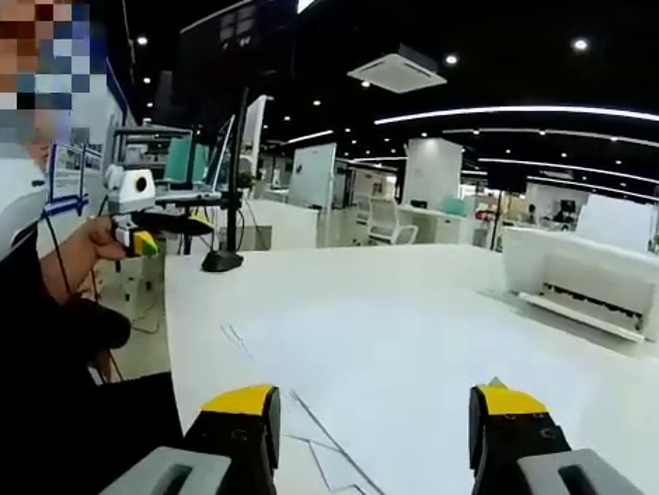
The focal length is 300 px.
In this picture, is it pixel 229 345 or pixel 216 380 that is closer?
pixel 216 380

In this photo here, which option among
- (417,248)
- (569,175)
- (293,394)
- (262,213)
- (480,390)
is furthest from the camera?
(569,175)

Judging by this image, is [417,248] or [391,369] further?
[417,248]

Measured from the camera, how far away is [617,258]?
12.43 inches

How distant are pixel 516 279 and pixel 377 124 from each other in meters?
4.982

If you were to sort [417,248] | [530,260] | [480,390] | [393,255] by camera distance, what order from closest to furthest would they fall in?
[480,390] → [530,260] → [393,255] → [417,248]

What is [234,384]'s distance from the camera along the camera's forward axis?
0.245m

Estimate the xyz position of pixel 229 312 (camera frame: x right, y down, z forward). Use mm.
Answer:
(-146, 91, 401)

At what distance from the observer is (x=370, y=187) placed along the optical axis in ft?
16.809

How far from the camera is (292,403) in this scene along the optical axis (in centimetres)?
22.9

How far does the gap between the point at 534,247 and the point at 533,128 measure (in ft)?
16.772

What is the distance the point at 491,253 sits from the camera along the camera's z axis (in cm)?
105.9

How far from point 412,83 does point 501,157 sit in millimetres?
2676

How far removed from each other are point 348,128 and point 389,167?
40.85 inches

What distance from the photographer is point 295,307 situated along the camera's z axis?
0.439 m

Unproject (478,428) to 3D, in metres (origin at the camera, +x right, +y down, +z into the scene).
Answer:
(0.049, 0.063, 0.078)

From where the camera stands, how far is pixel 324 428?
200 mm

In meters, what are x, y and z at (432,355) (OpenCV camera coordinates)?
(0.119, 0.128, 0.316)

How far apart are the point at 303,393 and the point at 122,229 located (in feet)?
1.077

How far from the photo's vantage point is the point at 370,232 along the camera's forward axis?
392.4 cm

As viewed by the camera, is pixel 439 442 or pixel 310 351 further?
pixel 310 351

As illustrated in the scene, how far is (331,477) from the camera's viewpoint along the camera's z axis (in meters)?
0.151

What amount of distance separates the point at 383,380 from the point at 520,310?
35.7 cm
